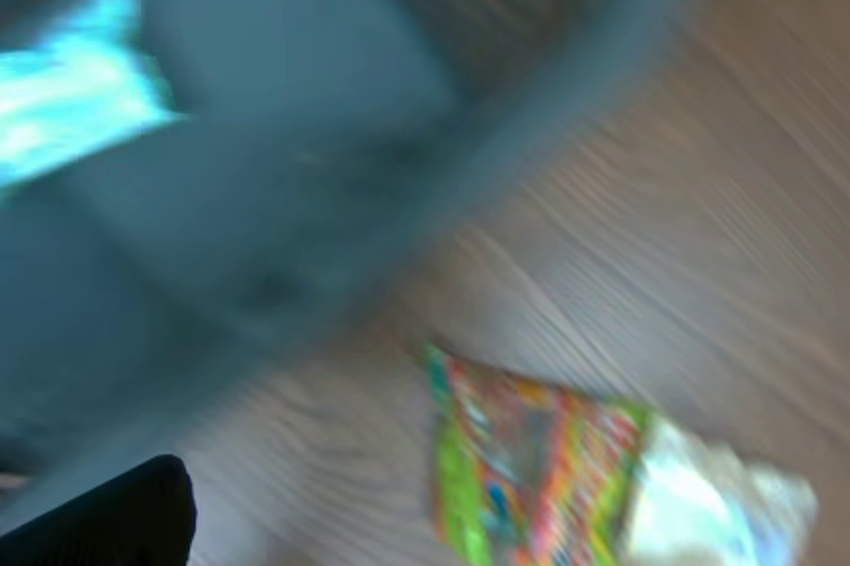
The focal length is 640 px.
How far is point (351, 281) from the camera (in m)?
0.420
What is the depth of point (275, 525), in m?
0.419
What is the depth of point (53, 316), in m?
0.385
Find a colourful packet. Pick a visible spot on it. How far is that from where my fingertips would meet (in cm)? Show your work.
Where the fingertips would meet: pixel (514, 497), depth ≈ 9.5 cm
Colourful packet: pixel (541, 445), depth ≈ 40.1 cm
Ahead = object depth - fingertip depth = 40.1 - 9.5 = 30.6 cm
Right of the fingertips ≈ 1.4 cm
Down from the fingertips ≈ 7.6 cm
Straight-line distance = √(ahead² + right² + down²) = √(30.6² + 1.4² + 7.6²) = 31.6 cm
